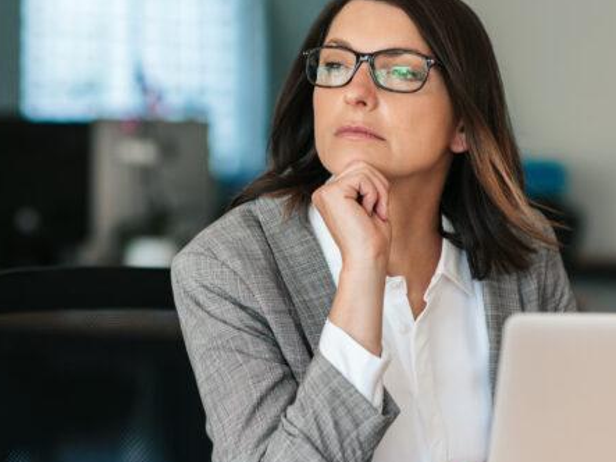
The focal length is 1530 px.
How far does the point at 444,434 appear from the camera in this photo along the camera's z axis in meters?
1.54

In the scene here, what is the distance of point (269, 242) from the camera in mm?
1576

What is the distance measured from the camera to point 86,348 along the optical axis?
1.66 metres

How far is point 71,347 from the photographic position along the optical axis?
164 cm

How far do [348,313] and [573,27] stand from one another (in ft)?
16.4

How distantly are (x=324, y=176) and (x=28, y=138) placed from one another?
2.64 m

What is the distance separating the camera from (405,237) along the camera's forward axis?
1677 millimetres

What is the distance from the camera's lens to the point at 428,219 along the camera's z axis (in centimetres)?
171

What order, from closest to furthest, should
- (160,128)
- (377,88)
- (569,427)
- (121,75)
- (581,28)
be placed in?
1. (569,427)
2. (377,88)
3. (160,128)
4. (581,28)
5. (121,75)

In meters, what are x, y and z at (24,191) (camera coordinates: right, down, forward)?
(-0.79, -0.11, 4.24)

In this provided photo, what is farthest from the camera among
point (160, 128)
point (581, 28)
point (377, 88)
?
point (581, 28)

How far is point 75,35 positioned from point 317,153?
7.97 metres

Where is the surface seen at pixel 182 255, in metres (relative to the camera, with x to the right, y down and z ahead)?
(-0.13, 0.02, 1.54)

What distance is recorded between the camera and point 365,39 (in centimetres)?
157

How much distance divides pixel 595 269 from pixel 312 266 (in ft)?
13.7

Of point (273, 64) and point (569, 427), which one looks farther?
point (273, 64)

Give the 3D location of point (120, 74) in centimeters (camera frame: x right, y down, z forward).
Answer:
(-119, -99, 965)

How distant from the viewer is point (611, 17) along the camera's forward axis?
6.12 meters

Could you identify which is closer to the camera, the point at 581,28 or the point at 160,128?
the point at 160,128

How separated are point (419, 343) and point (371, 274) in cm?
16

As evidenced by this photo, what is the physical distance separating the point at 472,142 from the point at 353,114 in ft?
0.50

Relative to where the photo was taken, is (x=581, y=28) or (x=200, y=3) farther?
(x=200, y=3)

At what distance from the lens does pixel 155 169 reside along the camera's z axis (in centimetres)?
421
